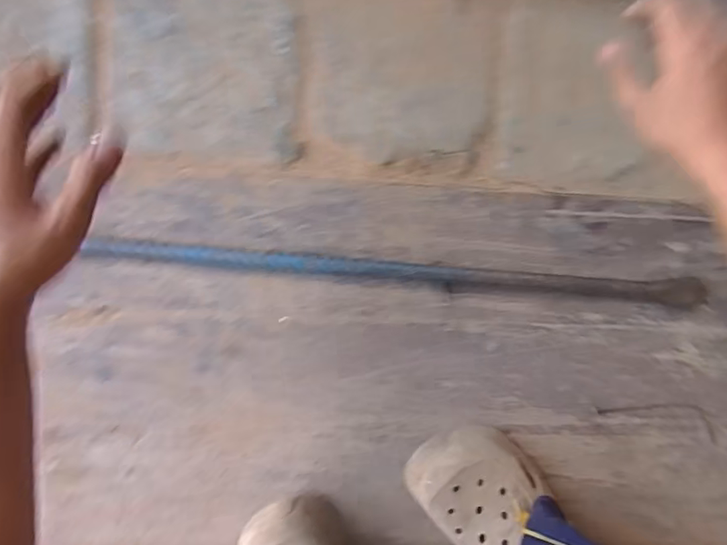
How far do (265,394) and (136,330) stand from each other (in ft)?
0.50

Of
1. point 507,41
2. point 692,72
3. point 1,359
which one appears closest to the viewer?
point 1,359

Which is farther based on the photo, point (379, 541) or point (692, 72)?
point (379, 541)

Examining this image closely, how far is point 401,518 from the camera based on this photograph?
1.928ft

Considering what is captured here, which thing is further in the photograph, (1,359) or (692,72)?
(692,72)

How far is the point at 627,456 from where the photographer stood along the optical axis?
0.60 meters

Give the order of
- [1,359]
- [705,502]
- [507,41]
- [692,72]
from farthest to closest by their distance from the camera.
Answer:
[705,502], [507,41], [692,72], [1,359]

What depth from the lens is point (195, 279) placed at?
0.56 meters

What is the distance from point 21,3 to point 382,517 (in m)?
0.64

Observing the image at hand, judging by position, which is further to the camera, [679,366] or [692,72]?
[679,366]

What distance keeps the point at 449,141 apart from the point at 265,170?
19.7 centimetres

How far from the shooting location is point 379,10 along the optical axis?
53.9 centimetres

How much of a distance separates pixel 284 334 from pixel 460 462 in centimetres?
22.7

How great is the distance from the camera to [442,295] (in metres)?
0.56

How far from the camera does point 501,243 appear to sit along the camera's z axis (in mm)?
552

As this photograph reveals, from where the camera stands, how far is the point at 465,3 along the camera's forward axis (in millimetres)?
548

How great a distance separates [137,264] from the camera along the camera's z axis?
0.56 meters

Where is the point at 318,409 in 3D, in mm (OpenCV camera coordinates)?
(-49, 152, 580)

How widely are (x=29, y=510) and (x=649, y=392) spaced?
0.59 metres

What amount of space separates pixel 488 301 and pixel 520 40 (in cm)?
28.4

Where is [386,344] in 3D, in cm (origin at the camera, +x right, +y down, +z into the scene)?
(2.7, 8.0, 57.3)

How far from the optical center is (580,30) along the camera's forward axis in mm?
531

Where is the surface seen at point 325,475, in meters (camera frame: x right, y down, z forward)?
(-0.042, 0.227, 0.583)
